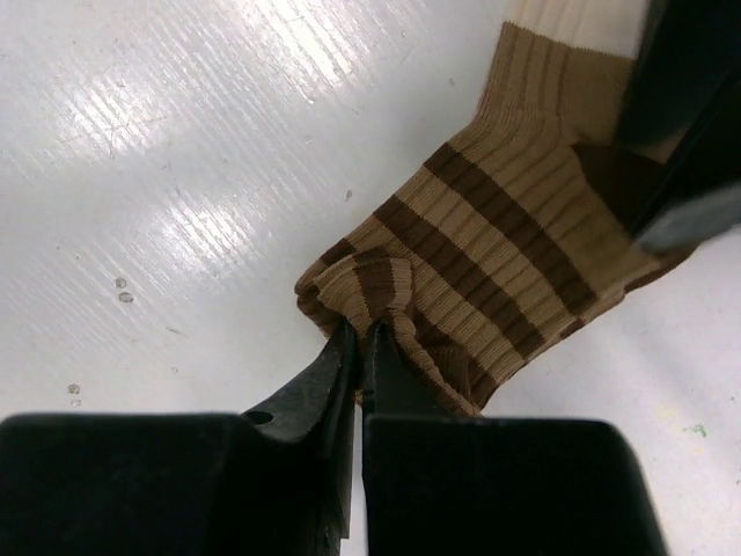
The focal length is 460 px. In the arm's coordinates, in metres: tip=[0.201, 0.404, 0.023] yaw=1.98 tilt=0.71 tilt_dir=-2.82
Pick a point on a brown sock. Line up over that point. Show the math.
Brown sock: at (500, 249)
Spot straight below the gripper: (362, 320)
Gap right in the image ≈ 0.048 m
Gap up in the image ≈ 0.026 m
Image right, in the arm's axes = (cos(yaw), sin(yaw)) = (cos(1.98), sin(1.98)) = (-0.398, 0.917)
Image up, in the arm's axes = (-sin(yaw), cos(yaw)) = (-0.917, -0.398)
Move = gap right × image right + gap up × image up = 0.048 × (-0.398, 0.917) + 0.026 × (-0.917, -0.398) = (-0.043, 0.034) m
Goal = tip + move = (0.201, 0.404) + (-0.043, 0.034) = (0.158, 0.438) m
Distance to move = √((-0.043)² + 0.034²) = 0.055 m
Lined up before moving (within 0.02 m)? 0.055 ≥ 0.02, so no
